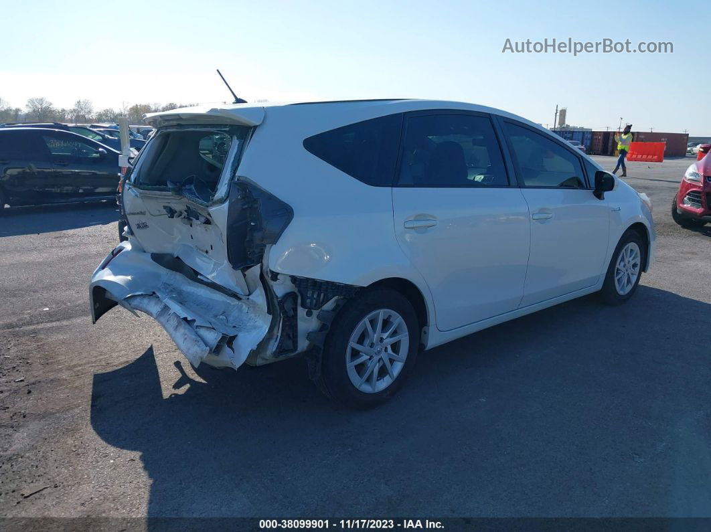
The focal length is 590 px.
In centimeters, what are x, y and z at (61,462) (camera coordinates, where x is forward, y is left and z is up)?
(323, 161, -108)

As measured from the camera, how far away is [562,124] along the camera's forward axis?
56.8 metres

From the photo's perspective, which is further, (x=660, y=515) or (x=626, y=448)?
(x=626, y=448)

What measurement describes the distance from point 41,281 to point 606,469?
241 inches

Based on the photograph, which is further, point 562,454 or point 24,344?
point 24,344

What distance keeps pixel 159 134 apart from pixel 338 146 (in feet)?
4.87

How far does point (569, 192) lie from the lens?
4.95m

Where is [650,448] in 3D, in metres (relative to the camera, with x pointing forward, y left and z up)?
(3.37, -1.68, -1.04)

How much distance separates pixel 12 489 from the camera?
3008 mm

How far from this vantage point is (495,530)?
8.91 ft

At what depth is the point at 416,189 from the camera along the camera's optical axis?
12.6 feet

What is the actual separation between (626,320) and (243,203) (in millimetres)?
3950

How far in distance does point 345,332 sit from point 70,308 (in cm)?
353

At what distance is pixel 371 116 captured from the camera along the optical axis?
378 cm

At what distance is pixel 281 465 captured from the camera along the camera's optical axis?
3.21 m

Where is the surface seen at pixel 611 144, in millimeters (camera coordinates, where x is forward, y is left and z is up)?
(44844, -19424, 9242)

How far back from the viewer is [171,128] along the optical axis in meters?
4.08

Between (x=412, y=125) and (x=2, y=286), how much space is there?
5.12 meters

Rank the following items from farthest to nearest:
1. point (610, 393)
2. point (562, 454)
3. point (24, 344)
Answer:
point (24, 344)
point (610, 393)
point (562, 454)

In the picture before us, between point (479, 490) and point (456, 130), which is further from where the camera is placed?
point (456, 130)

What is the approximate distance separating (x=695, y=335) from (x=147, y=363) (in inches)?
179

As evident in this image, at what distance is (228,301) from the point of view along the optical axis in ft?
11.7

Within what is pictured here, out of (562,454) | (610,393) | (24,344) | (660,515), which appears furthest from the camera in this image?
(24,344)
